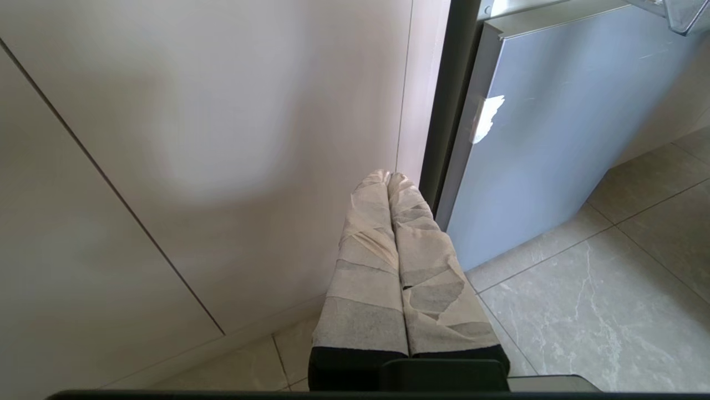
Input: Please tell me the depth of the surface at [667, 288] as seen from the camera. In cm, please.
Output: 108.7 cm.
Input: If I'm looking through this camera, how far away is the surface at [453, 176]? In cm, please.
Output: 71.5 cm.
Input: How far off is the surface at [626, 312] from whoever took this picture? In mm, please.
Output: 1038 mm.
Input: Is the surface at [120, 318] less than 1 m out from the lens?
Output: Yep.
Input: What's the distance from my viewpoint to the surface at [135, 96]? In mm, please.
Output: 368 mm.
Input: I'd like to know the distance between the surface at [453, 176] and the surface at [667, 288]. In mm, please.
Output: 899 mm.
